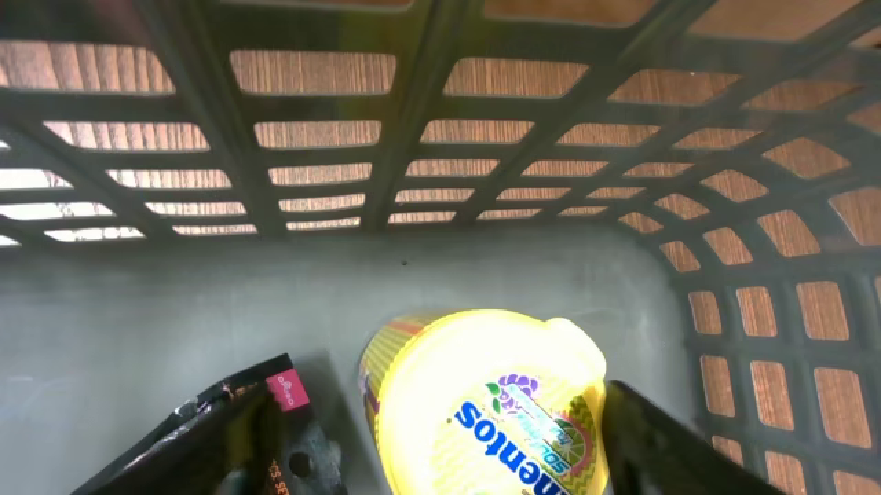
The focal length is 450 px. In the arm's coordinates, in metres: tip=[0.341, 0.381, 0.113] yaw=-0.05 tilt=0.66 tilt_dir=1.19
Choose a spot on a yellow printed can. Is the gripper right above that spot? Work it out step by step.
Yellow printed can: at (485, 389)
Spot straight below the gripper: (434, 403)
Gap right in the picture ≈ 0.011 m
Gap up in the picture ≈ 0.003 m
Picture right, in the arm's axes = (cos(yaw), sin(yaw)) = (cos(-0.05), sin(-0.05)) = (0.999, -0.050)
Picture up, in the arm's axes = (-sin(yaw), cos(yaw)) = (0.050, 0.999)
Move = gap right × picture right + gap up × picture up = 0.011 × (0.999, -0.050) + 0.003 × (0.050, 0.999) = (0.011, 0.002) m
Target = tip + move = (0.341, 0.381) + (0.011, 0.002) = (0.352, 0.383) m
Length of the move = √(0.011² + 0.002²) = 0.011 m
Lined up (within 0.02 m)? 0.011 < 0.02, so yes
